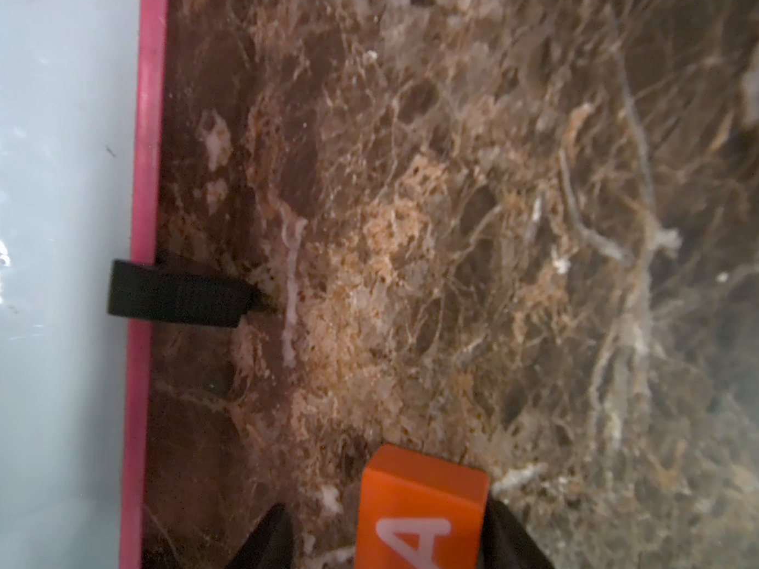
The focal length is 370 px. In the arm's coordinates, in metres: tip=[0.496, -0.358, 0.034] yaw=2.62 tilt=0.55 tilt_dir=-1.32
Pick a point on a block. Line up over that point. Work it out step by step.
Block: at (422, 500)
Going straight down, the gripper lands at: (386, 522)
Error right in the picture ≈ 0.011 m
Error up in the picture ≈ 0.010 m
Picture right, in the arm's axes = (cos(yaw), sin(yaw)) = (cos(2.62), sin(2.62)) = (-0.867, 0.498)
Picture up, in the arm's axes = (-sin(yaw), cos(yaw)) = (-0.498, -0.867)
Move = error right * picture right + error up * picture up = 0.011 * (-0.867, 0.498) + 0.010 * (-0.498, -0.867) = (-0.015, -0.003) m
Goal = tip + move = (0.496, -0.358) + (-0.015, -0.003) = (0.481, -0.361) m
Distance to move = sqrt((-0.015)^2 + (-0.003)^2) = 0.015 m
Lined up to begin with (within 0.02 m)? 0.015 < 0.02, so yes
